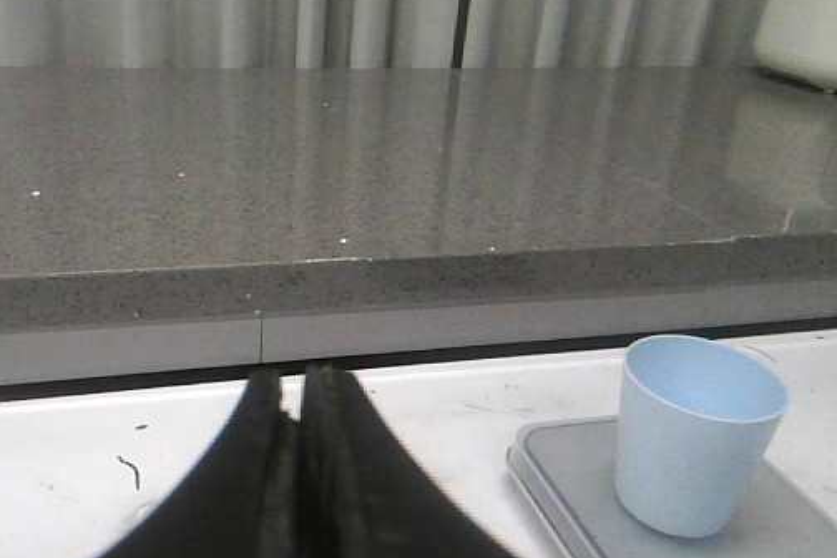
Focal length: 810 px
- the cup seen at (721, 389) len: 10.2 cm.
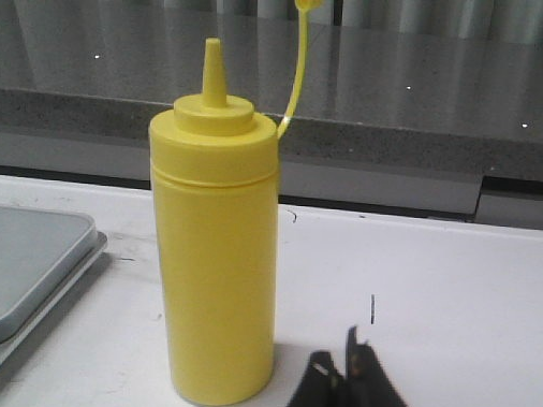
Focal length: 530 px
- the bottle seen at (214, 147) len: 19.6 cm.
